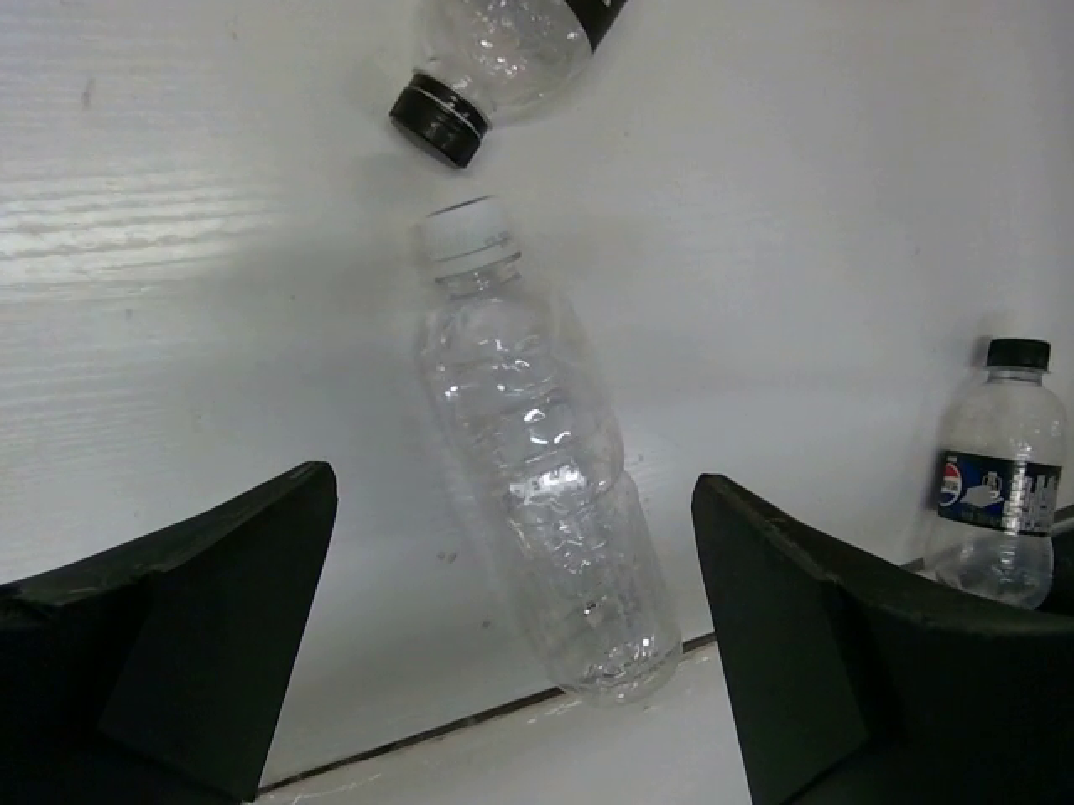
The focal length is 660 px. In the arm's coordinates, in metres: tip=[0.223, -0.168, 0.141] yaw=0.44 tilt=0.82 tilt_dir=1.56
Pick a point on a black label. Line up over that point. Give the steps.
Black label: pixel (1009, 495)
Where the gripper would land: (388, 402)
Offset right in the picture ≈ 0.332 m
Offset up in the picture ≈ -0.065 m
Picture right, in the arm's axes = (cos(yaw), sin(yaw)) = (cos(0.44), sin(0.44)) = (0.905, 0.426)
Picture up, in the arm's axes = (-sin(yaw), cos(yaw)) = (-0.426, 0.905)
Move = offset right × picture right + offset up × picture up = 0.332 × (0.905, 0.426) + (-0.065) × (-0.426, 0.905) = (0.328, 0.083) m
New position = tip + move = (0.223, -0.168) + (0.328, 0.083) = (0.551, -0.085) m
Length of the move = √(0.328² + 0.083²) = 0.338 m
Lined up before moving (within 0.02 m)? 0.338 ≥ 0.02, so no
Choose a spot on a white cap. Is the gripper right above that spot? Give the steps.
White cap: pixel (464, 235)
Where the gripper would land: (388, 402)
Offset right in the picture ≈ 0.018 m
Offset up in the picture ≈ 0.062 m
Picture right, in the arm's axes = (cos(yaw), sin(yaw)) = (cos(0.44), sin(0.44)) = (0.905, 0.426)
Picture up, in the arm's axes = (-sin(yaw), cos(yaw)) = (-0.426, 0.905)
Move = offset right × picture right + offset up × picture up = 0.018 × (0.905, 0.426) + 0.062 × (-0.426, 0.905) = (-0.010, 0.064) m
New position = tip + move = (0.223, -0.168) + (-0.010, 0.064) = (0.213, -0.104) m
Length of the move = √((-0.010)² + 0.064²) = 0.065 m
Lined up (within 0.02 m)? 0.065 ≥ 0.02, so no
